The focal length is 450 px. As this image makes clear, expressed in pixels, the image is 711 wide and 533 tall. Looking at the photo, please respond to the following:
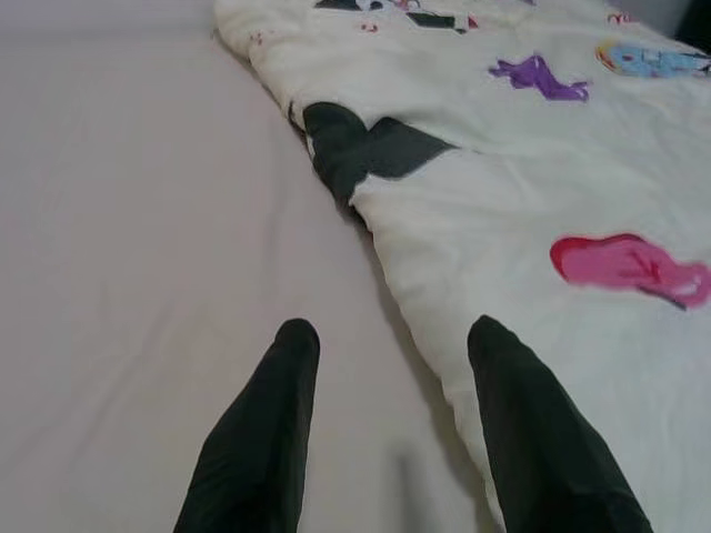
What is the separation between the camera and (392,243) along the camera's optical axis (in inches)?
10.30

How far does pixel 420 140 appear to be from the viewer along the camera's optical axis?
33.1cm

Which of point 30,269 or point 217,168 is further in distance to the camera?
point 217,168

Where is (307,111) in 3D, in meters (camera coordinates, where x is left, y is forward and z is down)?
(0.043, 0.371, -0.127)

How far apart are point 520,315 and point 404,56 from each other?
1.087ft

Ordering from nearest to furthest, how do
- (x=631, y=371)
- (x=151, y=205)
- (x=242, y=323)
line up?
(x=631, y=371)
(x=242, y=323)
(x=151, y=205)

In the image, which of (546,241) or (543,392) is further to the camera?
(546,241)

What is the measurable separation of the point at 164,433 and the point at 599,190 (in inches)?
11.40

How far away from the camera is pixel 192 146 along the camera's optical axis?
1.351ft

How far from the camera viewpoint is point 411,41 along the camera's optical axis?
1.597 ft

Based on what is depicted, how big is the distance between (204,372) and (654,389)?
8.15 inches

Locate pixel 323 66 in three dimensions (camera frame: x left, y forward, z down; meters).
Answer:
(0.034, 0.426, -0.189)

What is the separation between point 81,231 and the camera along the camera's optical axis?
0.319 m

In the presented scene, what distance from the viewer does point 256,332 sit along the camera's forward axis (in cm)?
25.8

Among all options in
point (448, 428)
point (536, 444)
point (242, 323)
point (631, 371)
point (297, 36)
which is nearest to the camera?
point (536, 444)

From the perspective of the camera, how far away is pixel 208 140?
1.382 ft

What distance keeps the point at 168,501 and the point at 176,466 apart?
0.048 feet

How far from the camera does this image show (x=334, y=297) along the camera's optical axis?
28.1 cm

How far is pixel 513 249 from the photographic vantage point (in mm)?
245

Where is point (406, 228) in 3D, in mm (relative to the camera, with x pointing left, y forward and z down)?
(-27, 263, -22)

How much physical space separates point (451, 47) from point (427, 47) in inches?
1.33

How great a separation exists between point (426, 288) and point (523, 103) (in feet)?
0.831

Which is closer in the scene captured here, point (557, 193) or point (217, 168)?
point (557, 193)
